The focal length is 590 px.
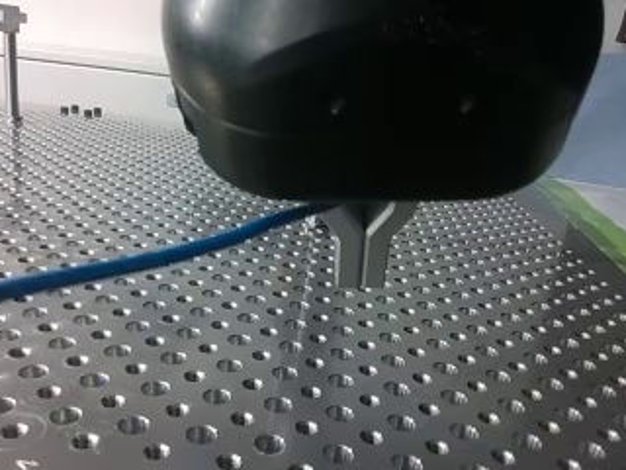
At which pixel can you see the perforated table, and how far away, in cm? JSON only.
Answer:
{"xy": [304, 390], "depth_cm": 20.1}

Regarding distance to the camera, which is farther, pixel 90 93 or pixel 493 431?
pixel 90 93

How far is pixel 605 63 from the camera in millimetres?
1141

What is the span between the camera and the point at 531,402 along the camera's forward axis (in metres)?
0.21

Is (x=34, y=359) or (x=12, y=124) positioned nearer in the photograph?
(x=34, y=359)

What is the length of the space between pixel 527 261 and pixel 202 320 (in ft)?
0.73

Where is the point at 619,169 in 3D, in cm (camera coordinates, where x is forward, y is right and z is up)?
(91.3, 46.7, 10.0)

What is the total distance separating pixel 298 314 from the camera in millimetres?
257

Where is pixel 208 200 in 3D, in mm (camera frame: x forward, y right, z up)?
(425, -75, 24)

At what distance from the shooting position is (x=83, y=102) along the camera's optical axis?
4.092 ft

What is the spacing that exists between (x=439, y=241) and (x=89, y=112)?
52.8 centimetres

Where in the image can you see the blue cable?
(89, 269)

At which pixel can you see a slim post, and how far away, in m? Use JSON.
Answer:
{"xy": [10, 67], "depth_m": 0.620}

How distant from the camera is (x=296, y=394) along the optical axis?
19.7cm

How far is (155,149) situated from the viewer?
0.58 meters

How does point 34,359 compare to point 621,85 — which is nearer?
point 34,359

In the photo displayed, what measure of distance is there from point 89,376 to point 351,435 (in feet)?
0.29

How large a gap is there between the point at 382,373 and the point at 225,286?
0.09m

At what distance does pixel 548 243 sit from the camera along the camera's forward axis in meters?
0.42

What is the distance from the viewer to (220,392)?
0.631 feet
